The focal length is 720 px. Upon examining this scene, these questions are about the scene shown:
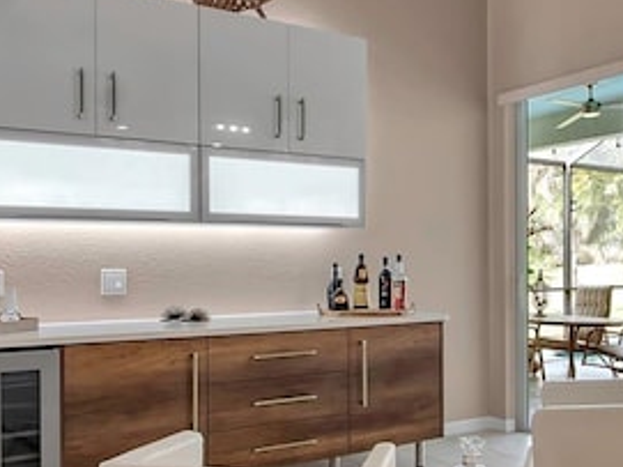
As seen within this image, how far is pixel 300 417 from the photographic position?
11.6ft

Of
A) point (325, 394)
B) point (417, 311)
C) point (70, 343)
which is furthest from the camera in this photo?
point (417, 311)

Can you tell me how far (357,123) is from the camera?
424 cm

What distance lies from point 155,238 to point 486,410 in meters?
2.77

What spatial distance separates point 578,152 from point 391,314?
1.93 m

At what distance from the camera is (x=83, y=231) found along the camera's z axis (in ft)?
11.8

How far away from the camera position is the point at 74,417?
2.91 m

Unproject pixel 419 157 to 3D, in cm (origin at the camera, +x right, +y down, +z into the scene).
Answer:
(72, -50, 490)

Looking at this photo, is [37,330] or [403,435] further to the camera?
[403,435]

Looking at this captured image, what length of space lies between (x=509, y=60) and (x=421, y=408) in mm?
2589

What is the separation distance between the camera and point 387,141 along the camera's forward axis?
4729 millimetres

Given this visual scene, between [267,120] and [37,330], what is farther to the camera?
[267,120]

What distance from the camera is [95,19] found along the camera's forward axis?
3354 millimetres

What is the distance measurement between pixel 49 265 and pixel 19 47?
103 centimetres

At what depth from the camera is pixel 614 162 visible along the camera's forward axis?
4.71 meters

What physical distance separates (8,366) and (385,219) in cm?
263

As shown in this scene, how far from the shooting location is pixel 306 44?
4.03m

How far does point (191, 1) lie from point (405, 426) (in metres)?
2.61

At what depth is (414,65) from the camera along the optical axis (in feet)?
16.1

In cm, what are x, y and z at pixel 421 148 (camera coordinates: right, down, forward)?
(73, -56, 491)

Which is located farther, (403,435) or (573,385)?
(403,435)

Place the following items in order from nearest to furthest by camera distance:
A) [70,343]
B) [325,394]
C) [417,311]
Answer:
[70,343], [325,394], [417,311]

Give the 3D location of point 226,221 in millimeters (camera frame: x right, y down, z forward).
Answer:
(-455, -55, 3803)
